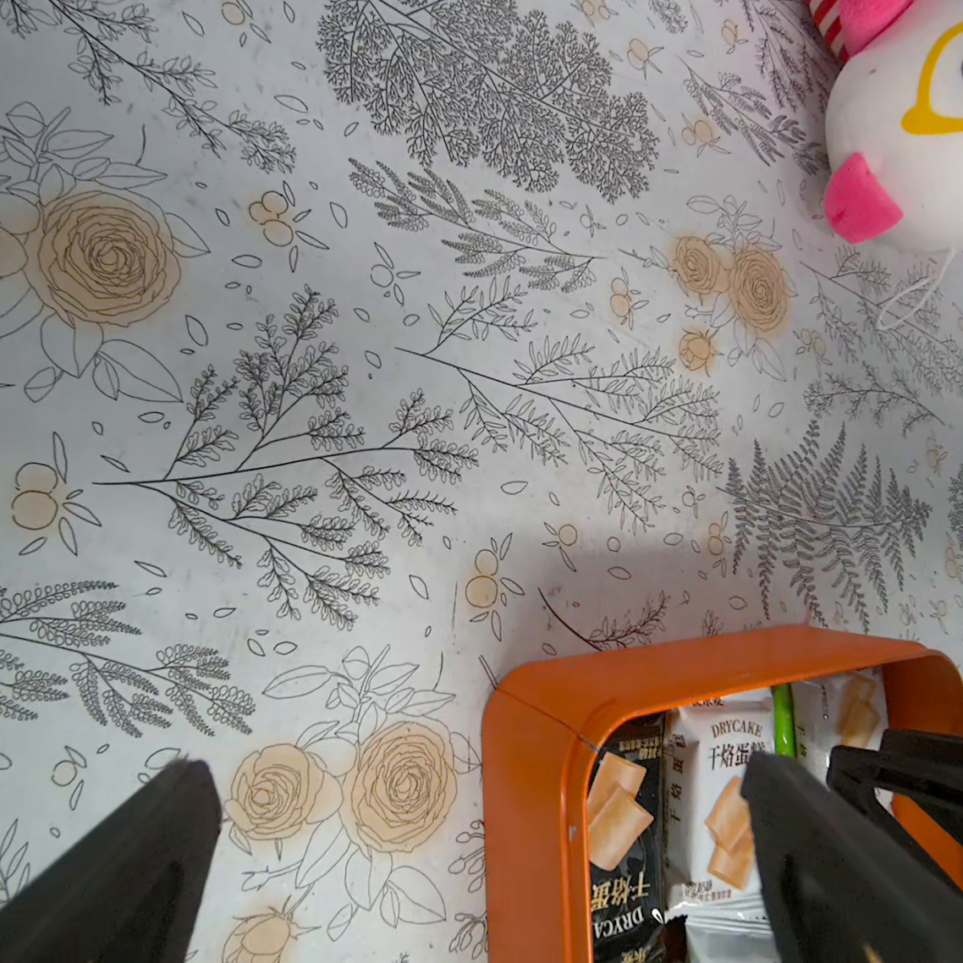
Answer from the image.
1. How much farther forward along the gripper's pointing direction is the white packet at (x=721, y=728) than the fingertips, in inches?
Approximately 3.1 in.
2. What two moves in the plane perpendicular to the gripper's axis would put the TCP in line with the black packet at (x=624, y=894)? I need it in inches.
You'd move 2.0 in to the right and 4.4 in down.
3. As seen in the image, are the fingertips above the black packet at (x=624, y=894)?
Yes.
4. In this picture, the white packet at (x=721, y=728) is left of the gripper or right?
Should be right.
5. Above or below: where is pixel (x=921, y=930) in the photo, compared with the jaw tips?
Pixel (x=921, y=930) appears below the jaw tips in the photo.
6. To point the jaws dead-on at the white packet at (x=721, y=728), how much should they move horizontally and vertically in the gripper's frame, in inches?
The alignment correction needed for the white packet at (x=721, y=728) in the gripper frame is 3.5 in to the right and 3.3 in down.
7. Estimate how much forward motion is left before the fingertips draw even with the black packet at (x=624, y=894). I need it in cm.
About 4.2 cm.
